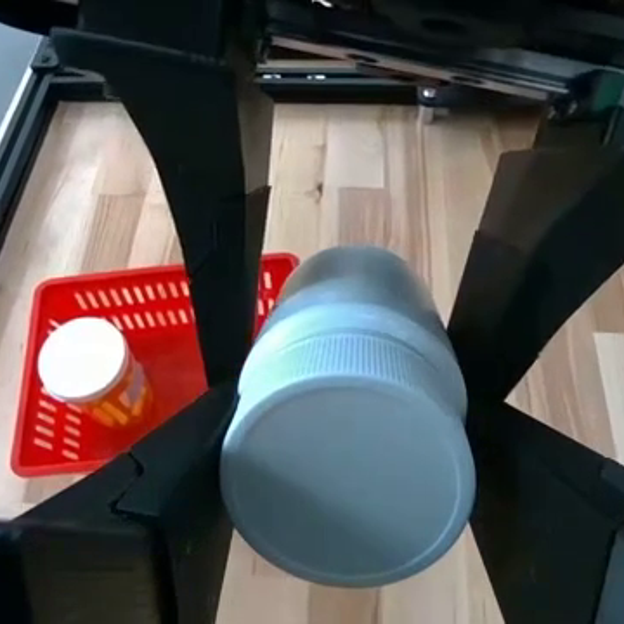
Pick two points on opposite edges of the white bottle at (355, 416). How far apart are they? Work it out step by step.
Real span ≈ 3.1 cm
Opposite edges: (234, 416), (465, 416)
Span in the image = 465 - 234 = 231 px
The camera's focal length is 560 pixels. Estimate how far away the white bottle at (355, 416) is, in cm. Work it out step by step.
Distance from the camera = focal length · real span / span in the image = 560 · 3.1 / 231 = 7.5 cm
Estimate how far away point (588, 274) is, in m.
0.097
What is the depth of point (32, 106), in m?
0.454
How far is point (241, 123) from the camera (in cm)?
9.1
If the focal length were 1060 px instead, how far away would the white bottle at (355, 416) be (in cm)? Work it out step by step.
Distance from the camera = focal length · real span / span in the image = 1060 · 3.1 / 231 = 14.2 cm
